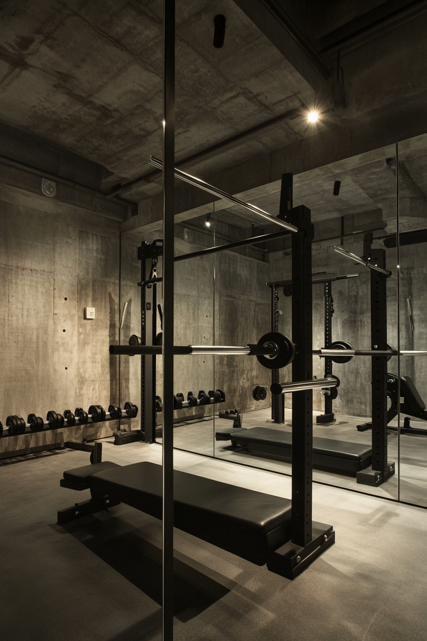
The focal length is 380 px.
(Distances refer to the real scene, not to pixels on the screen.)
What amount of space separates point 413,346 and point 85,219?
4.41 m

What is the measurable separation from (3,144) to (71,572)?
4.29m

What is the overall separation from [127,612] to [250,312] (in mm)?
3035

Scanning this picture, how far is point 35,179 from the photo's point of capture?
14.9 feet

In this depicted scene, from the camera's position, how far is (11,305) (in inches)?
172

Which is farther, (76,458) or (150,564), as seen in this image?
(76,458)

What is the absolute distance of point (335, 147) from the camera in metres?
3.75

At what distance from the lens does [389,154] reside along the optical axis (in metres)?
3.48

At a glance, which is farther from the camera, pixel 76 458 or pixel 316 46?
pixel 76 458

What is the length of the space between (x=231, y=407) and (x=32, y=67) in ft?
12.7

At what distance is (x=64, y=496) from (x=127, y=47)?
364cm

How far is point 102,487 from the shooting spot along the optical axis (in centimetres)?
258

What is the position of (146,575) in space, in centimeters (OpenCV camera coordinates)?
(-35, 134, 198)

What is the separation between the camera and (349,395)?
3.66 meters

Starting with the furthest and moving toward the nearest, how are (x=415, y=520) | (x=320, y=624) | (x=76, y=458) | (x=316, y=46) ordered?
1. (x=76, y=458)
2. (x=316, y=46)
3. (x=415, y=520)
4. (x=320, y=624)

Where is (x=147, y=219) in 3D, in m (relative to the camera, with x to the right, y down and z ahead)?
(-0.98, -1.49, 5.55)

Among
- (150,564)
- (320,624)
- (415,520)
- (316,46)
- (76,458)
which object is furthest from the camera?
(76,458)

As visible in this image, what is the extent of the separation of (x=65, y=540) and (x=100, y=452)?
0.95 m

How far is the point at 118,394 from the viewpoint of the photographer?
559cm

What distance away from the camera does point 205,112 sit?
3.75 metres

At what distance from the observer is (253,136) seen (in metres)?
4.04

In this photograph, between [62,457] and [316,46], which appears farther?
[62,457]

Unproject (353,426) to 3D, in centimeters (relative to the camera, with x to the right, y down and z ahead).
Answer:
(136, 102, 364)
